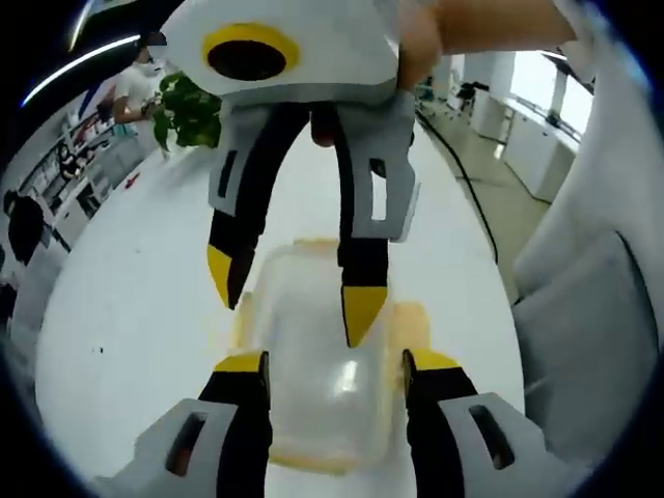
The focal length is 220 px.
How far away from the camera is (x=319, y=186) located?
370 mm

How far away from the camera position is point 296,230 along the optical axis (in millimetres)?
303

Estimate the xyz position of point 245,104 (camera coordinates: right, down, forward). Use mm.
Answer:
(-44, -69, 81)

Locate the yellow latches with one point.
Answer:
(413, 324)

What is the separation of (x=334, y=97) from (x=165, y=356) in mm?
301

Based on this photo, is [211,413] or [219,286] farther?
[219,286]

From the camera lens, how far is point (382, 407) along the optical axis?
0.522ft

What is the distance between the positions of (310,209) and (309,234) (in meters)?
0.06

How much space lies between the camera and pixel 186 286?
0.807 ft

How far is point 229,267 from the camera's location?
0.382ft

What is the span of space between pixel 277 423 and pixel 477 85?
405.9cm

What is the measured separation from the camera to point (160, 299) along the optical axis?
0.760 ft

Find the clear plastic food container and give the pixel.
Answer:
(322, 374)

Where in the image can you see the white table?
[135,311]

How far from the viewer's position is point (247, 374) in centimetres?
7.9

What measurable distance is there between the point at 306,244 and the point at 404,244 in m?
0.13

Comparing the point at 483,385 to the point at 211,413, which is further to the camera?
the point at 483,385

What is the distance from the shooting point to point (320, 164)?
420 millimetres

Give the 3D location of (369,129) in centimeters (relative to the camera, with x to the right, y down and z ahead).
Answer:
(1.3, -4.8, 7.7)
